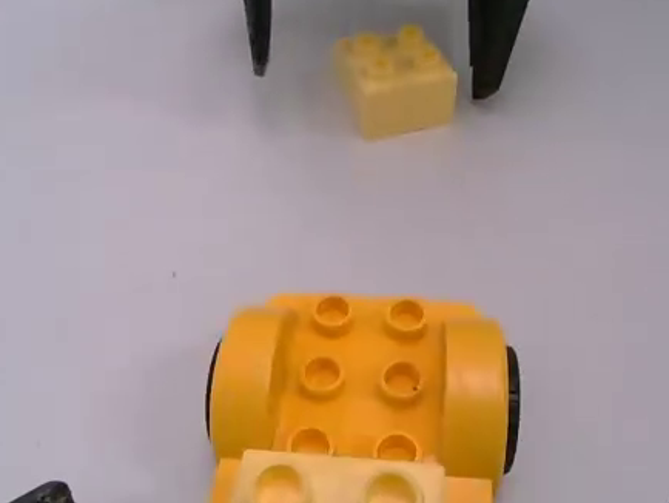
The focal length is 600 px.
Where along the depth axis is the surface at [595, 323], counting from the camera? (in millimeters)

151 mm

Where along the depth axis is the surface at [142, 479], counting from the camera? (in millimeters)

131 mm

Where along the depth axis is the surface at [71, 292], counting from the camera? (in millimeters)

171 mm

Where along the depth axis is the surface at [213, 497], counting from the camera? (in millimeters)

105 mm

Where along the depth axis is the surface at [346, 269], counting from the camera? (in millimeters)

170 mm

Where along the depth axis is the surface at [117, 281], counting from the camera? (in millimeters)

173 mm

